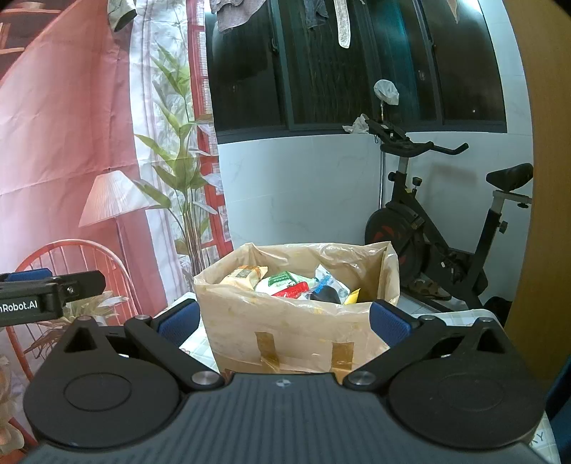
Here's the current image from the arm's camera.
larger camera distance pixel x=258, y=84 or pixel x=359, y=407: Pixel x=258, y=84.
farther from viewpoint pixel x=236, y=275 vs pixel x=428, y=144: Pixel x=428, y=144.
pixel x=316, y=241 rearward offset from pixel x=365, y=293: 111.8 cm.
